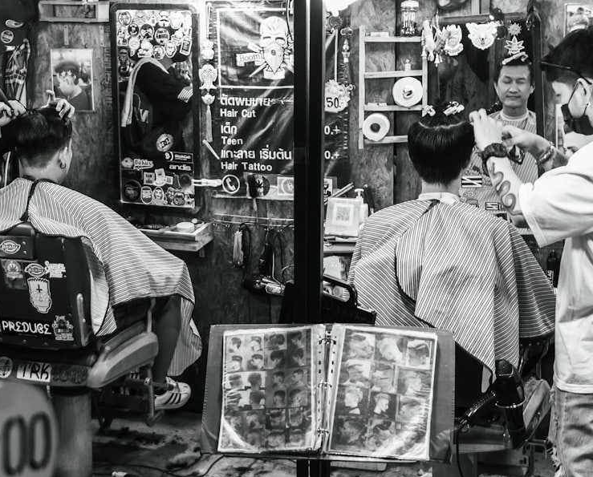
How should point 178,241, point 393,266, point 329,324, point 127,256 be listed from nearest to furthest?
1. point 329,324
2. point 393,266
3. point 127,256
4. point 178,241

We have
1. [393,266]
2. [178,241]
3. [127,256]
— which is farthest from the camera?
[178,241]

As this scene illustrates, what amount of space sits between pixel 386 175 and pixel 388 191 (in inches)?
2.8

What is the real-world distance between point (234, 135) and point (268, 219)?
1.45 feet

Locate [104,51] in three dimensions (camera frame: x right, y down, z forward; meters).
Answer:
(-0.98, -0.96, 4.93)

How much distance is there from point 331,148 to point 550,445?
1982mm

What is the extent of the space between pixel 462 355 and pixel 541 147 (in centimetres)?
77

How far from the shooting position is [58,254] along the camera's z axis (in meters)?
3.48

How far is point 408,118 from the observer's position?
4476 mm

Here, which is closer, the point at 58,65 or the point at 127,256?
the point at 127,256

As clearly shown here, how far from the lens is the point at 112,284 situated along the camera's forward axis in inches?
149

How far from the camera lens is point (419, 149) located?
325 cm

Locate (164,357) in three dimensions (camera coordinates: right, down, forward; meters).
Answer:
(-0.56, 0.51, 4.08)

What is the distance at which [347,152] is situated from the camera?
454cm

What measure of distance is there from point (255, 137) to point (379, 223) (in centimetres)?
153

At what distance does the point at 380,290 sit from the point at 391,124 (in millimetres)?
1514

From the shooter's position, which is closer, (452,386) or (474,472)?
(452,386)

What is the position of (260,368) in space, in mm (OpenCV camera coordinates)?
(-88, 318, 2346)

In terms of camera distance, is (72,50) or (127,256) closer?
(127,256)

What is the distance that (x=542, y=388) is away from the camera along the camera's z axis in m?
3.31

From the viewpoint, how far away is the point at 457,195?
332 centimetres

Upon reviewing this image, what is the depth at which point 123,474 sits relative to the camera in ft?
13.4

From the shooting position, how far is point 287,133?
4.66 m
